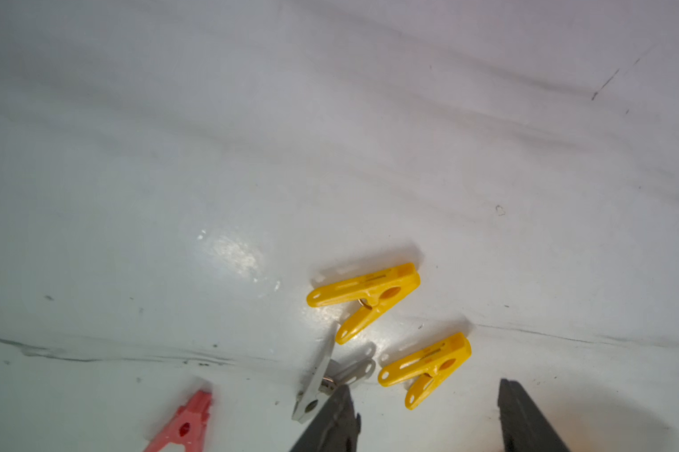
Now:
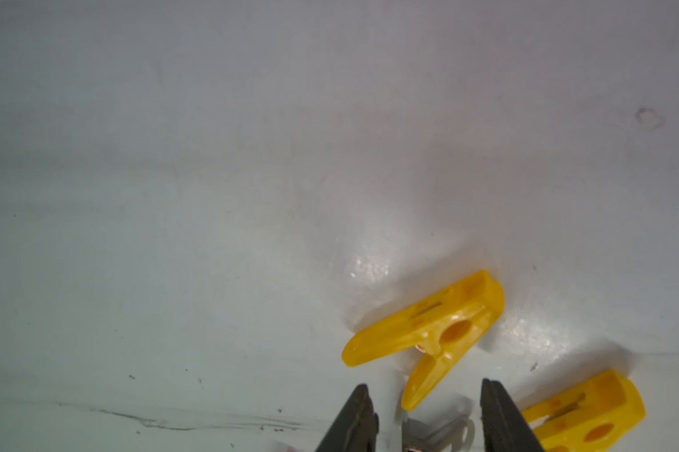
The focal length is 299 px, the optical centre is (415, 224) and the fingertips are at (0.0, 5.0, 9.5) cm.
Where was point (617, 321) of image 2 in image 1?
[468, 304]
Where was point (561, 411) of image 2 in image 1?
[431, 353]
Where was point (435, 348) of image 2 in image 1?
[374, 302]
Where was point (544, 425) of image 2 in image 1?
[420, 361]
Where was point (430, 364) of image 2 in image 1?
[364, 314]
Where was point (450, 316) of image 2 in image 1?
[391, 283]
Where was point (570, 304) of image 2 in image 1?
[448, 290]
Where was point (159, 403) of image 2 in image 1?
[69, 330]
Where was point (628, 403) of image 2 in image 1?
[464, 347]
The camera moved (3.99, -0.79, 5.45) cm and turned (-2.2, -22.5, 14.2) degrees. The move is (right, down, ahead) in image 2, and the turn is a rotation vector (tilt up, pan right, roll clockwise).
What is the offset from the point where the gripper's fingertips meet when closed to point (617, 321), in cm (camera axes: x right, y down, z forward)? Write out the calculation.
Same point in image 1: (468, 304)
Lens distortion: small, but non-square pixels can throw off triangulation
Depth by eye ≈ 9.0 cm
Right of the camera = (x − centre x) × depth / focal length = (617 − 415) × 9.0 / 299 = 6.1 cm
Down from the camera = (y − centre y) × depth / focal length = (321 − 224) × 9.0 / 299 = 2.9 cm
From the fingertips = (right, down, depth) − fingertips = (6.1, 2.9, 9.0) − (0.0, 5.0, 9.5) = (6.1, -2.1, -0.5) cm
Between the fingers? no
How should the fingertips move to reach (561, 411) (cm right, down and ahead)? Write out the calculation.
Same point in image 1: (431, 353)
Lens distortion: small
Corrected for the turn = (431, 353) rotated by (2.2, 22.5, -14.2) degrees = (591, 331)
Shift in y = 331 − 411 = -80 px
Pixels from centre = 331 − 224 = 107 px
Depth = (focal length × move down − pixels from centre × move ahead) / shift = (299 × (-0.79) − 107 × 5.45) / (-80) = (-236.21 − 583.15) / (-80) = -819.36 / (-80) = 10.2 cm
Right of the camera ≈ 5.0 cm
Down from the camera ≈ 6.0 cm
From the fingertips = (right, down, depth) − fingertips = (5.0, 6.0, 10.2) − (0.0, 5.0, 9.5) = (5.0, 1.0, 0.7) cm
Between the fingers? maybe
